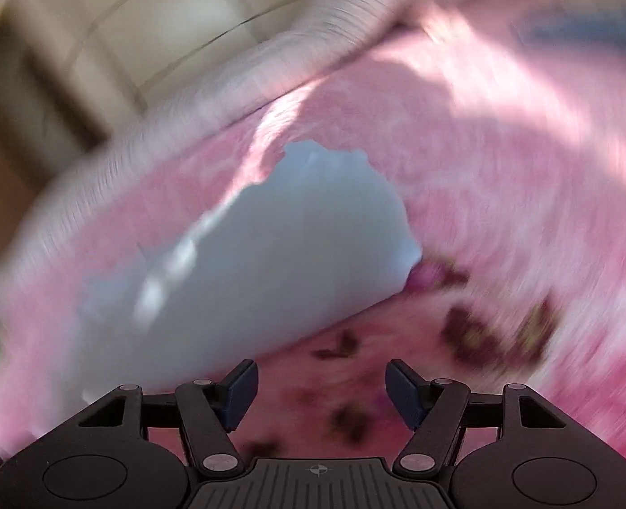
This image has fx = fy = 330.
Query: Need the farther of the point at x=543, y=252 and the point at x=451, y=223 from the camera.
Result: The point at x=451, y=223
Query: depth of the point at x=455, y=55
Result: 44.5 centimeters
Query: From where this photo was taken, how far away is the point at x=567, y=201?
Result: 18.2 centimeters
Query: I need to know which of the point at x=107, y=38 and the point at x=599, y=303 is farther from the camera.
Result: The point at x=107, y=38
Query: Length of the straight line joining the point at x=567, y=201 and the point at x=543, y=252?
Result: 5.4 centimeters
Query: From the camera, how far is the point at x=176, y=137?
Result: 66.4 centimeters
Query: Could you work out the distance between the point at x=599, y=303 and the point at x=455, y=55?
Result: 47.9 centimeters
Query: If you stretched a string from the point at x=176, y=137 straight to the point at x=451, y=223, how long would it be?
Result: 63.9 centimeters
